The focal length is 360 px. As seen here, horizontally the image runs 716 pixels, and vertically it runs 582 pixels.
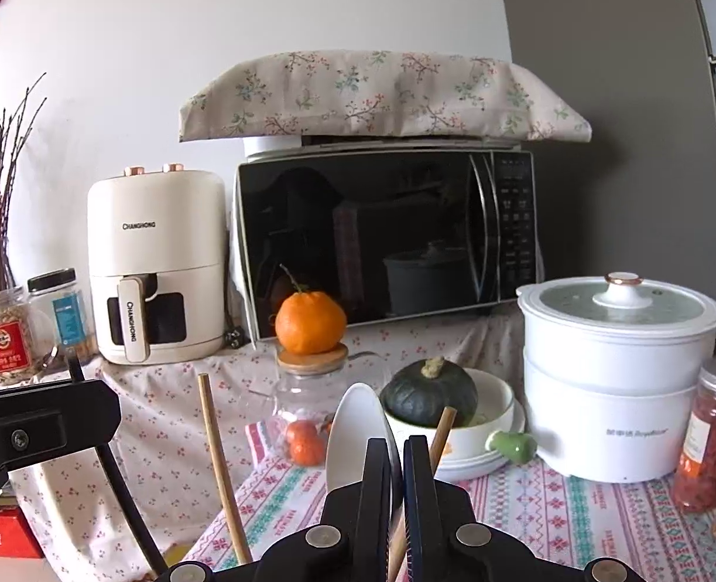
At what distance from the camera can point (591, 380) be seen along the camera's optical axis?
1.157ft

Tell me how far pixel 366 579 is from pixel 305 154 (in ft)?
1.84

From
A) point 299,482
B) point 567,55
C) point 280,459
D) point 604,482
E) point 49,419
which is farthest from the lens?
point 567,55

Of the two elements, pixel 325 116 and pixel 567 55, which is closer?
pixel 325 116

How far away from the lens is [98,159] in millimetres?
784

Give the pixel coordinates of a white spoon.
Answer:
(356,436)

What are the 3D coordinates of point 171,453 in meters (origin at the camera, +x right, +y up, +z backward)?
(-0.311, -0.257, -0.627)

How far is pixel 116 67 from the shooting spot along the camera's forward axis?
75.6 centimetres

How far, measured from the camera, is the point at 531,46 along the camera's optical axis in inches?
32.86

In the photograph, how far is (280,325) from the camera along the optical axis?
49.5 centimetres

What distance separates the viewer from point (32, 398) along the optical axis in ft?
0.29

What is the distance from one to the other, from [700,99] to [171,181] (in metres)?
0.81

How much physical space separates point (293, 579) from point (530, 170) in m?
0.70

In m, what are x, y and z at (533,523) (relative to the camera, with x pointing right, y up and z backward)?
(0.163, -0.218, -0.340)

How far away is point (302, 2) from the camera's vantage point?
0.83 meters

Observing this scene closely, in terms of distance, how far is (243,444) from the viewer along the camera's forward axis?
650 millimetres

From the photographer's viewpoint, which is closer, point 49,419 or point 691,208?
point 49,419

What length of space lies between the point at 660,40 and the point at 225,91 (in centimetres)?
67.1
